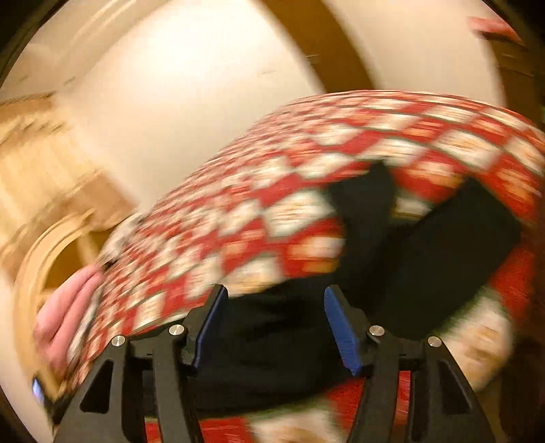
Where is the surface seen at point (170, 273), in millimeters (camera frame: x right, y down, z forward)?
(-241, 90, 439)

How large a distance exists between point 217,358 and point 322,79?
9.046ft

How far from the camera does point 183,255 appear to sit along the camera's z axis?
18.55 inches

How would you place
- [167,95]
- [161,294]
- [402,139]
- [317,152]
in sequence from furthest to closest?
[167,95] → [317,152] → [161,294] → [402,139]

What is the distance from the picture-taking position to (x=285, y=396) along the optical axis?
155mm

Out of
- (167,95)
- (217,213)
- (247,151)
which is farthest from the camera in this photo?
(167,95)

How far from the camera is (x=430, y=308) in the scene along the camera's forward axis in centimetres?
13.7

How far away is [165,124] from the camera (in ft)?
6.17

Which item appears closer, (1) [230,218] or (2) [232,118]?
(1) [230,218]

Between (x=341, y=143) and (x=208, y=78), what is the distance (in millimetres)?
2203

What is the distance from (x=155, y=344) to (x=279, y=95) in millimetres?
2554

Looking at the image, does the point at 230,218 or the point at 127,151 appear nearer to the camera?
the point at 230,218

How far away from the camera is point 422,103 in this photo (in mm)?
349

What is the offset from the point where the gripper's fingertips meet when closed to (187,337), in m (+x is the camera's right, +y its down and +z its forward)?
(-0.035, 0.004, -0.058)

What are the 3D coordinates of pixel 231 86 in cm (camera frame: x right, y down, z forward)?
(-47.3, -163.7, 186.3)

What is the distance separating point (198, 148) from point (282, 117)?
143.2cm

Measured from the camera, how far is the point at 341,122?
20.33 inches

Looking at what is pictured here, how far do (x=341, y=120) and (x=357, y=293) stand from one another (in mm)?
536

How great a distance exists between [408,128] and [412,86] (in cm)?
244.3

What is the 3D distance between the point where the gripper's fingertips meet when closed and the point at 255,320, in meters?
0.10

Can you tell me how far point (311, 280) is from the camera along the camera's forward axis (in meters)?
0.22

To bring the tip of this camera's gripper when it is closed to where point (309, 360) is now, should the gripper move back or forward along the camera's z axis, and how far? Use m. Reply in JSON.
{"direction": "forward", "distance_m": 0.035}

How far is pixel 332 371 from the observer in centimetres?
14.9

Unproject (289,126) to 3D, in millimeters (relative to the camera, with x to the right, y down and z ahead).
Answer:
(60, -450, 792)

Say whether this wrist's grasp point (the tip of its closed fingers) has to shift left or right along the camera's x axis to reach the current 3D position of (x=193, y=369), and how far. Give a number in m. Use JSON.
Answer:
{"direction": "left", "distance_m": 0.030}

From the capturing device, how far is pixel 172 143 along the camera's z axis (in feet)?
6.58

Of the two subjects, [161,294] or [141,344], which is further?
[161,294]
